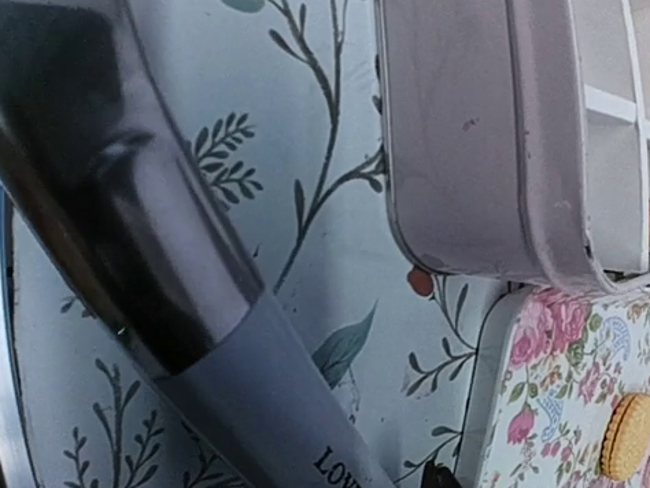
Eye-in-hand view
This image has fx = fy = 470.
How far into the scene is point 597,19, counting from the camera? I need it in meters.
0.101 m
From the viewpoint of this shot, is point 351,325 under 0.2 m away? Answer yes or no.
Yes
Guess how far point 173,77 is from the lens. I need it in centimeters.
9.2 cm
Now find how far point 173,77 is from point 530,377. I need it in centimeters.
14.8 cm
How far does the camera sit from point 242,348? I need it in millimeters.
63 mm
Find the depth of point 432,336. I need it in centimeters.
13.1 cm
